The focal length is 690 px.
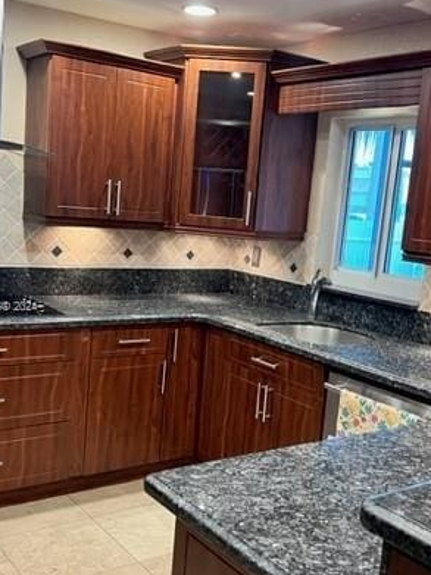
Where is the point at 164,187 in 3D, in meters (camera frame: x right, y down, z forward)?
(-0.28, -0.54, 3.77)

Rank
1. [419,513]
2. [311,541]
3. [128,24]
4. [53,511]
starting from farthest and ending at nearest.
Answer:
[128,24] > [53,511] > [311,541] > [419,513]

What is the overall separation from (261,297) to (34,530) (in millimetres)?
1845

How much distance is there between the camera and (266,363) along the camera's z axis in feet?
10.5

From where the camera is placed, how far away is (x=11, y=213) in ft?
12.0

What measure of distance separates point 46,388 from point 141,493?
0.76 m

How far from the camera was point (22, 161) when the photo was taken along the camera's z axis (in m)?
3.66

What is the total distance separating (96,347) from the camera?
3342 millimetres

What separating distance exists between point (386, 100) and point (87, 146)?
1462 mm

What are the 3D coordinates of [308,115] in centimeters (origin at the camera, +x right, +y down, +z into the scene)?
(50, -93, 380)

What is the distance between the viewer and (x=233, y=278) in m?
4.38

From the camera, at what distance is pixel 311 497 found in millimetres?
1490

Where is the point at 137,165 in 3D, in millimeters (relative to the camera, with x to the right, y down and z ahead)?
(-409, -639, 3669)

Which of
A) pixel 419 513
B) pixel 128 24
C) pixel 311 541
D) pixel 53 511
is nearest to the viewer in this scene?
pixel 419 513

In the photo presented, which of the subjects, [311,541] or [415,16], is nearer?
[311,541]

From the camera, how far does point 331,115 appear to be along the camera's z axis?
12.3 ft

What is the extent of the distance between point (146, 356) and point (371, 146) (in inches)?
63.0

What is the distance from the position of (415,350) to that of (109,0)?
219 cm

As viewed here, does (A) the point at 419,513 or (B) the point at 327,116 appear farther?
(B) the point at 327,116

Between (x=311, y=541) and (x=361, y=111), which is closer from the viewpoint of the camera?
(x=311, y=541)

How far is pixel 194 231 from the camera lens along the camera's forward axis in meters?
3.83

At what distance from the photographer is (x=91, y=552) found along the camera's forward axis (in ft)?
9.44

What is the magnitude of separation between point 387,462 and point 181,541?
0.56 meters
